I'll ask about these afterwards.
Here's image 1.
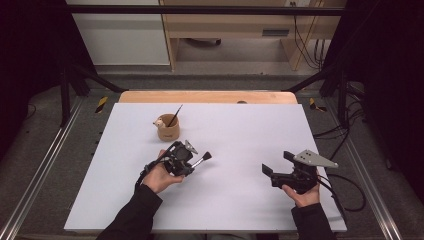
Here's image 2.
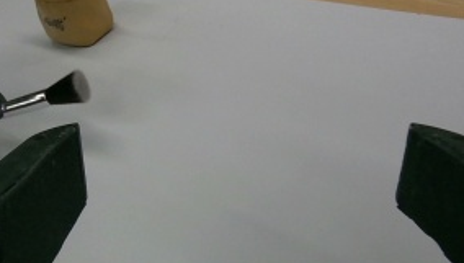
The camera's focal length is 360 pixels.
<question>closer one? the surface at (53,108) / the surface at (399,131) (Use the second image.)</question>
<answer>The surface at (399,131)</answer>
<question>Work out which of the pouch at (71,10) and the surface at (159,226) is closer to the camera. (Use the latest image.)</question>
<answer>The surface at (159,226)</answer>
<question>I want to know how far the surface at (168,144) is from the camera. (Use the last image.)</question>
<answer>27.6 cm</answer>
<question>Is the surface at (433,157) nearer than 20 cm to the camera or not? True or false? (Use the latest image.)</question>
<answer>True</answer>
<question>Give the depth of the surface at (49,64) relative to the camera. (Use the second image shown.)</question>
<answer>38.2 cm</answer>
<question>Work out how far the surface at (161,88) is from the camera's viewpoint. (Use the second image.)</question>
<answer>32.9 cm</answer>
